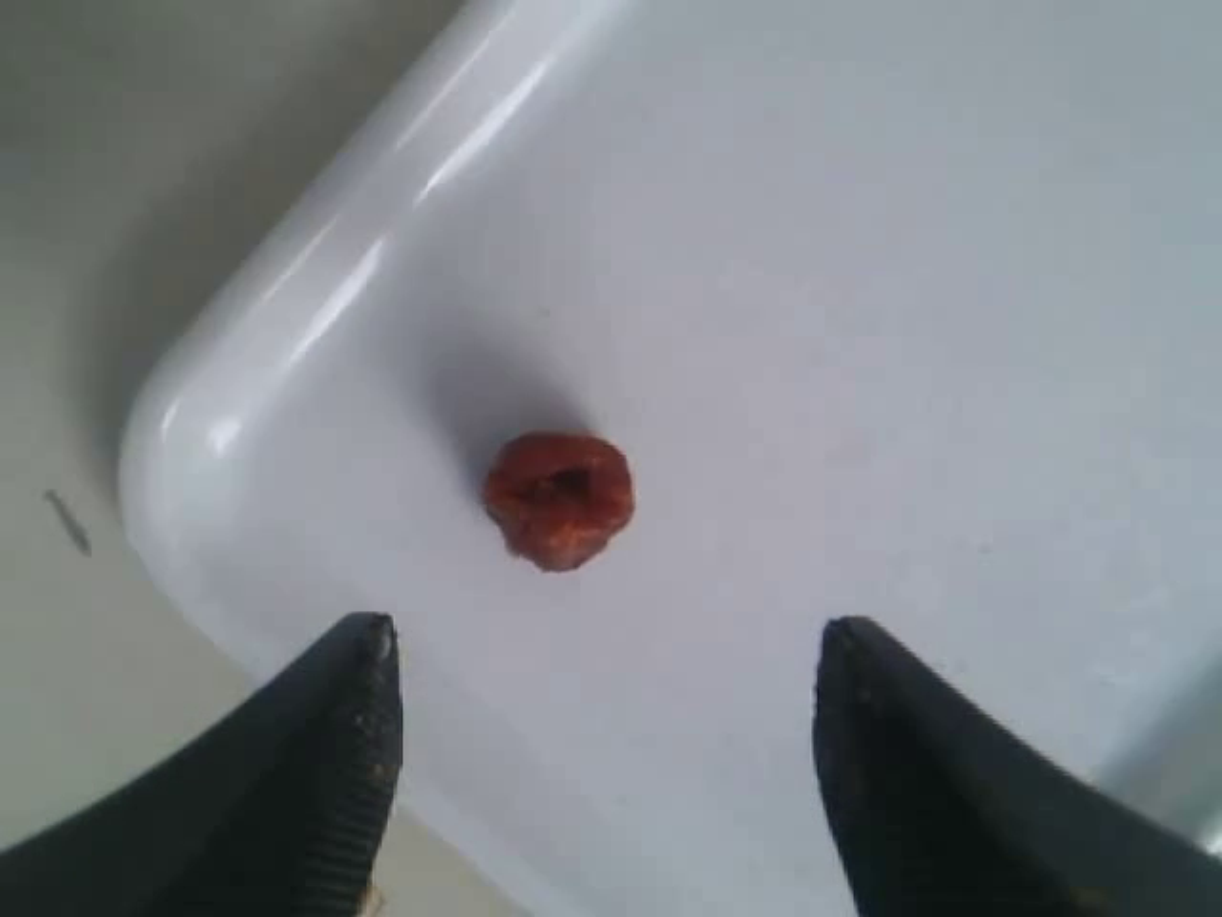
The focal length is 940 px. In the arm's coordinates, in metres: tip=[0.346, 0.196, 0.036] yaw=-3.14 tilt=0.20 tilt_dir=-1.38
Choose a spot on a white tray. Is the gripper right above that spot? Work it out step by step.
White tray: pixel (344, 249)
Where the gripper would land: (611, 549)
Offset right in the picture ≈ -0.048 m
Offset up in the picture ≈ 0.052 m
Picture right, in the arm's axes = (cos(yaw), sin(yaw)) = (cos(-3.14), sin(-3.14)) = (-1.000, -0.002)
Picture up, in the arm's axes = (-sin(yaw), cos(yaw)) = (0.002, -1.000)
Move = offset right * picture right + offset up * picture up = -0.048 * (-1.000, -0.002) + 0.052 * (0.002, -1.000) = (0.048, -0.052) m
New position = tip + move = (0.346, 0.196) + (0.048, -0.052) = (0.394, 0.144) m
Distance to move = sqrt(0.048^2 + (-0.052)^2) = 0.071 m
Lined up (within 0.02 m)? 0.071 >= 0.02, so no
